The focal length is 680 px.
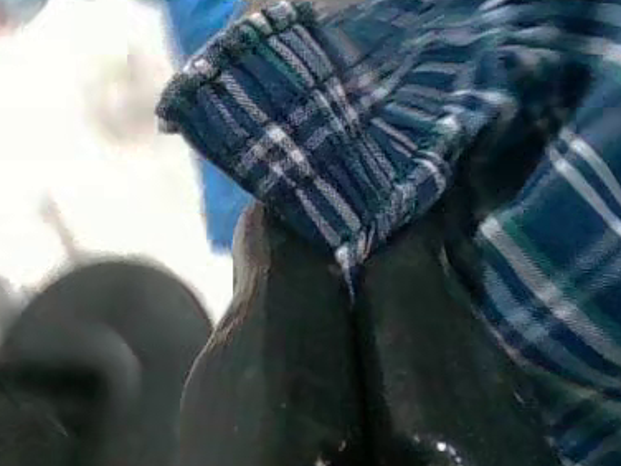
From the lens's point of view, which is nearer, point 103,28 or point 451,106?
point 451,106

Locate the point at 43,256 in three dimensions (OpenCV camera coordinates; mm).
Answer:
(-351, 32, 876)

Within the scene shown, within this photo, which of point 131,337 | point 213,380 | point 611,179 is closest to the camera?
point 213,380

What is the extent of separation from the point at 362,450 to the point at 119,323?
79.1 centimetres

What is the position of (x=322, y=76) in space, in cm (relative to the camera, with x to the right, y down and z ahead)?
(0.1, -1.9, 7.9)

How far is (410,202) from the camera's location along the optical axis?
0.081 metres

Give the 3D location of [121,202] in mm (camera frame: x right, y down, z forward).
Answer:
(-247, -40, 869)

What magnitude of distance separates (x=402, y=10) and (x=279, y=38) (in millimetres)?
41

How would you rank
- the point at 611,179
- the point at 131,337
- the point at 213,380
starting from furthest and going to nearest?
the point at 131,337
the point at 611,179
the point at 213,380

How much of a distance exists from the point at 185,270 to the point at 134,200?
120 millimetres

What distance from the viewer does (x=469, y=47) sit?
9.4cm

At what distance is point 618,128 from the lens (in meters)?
0.083

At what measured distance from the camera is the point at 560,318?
8.7 cm

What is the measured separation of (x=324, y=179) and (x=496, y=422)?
3.2cm

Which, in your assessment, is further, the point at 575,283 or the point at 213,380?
the point at 575,283

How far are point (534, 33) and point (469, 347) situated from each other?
0.049 meters

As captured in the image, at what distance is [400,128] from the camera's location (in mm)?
84

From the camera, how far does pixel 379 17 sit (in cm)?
11.0

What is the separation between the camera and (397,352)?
0.065 meters

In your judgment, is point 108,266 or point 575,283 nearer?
point 575,283

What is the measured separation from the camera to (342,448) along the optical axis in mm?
60

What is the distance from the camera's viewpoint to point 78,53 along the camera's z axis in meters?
0.947

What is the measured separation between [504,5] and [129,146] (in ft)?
2.756
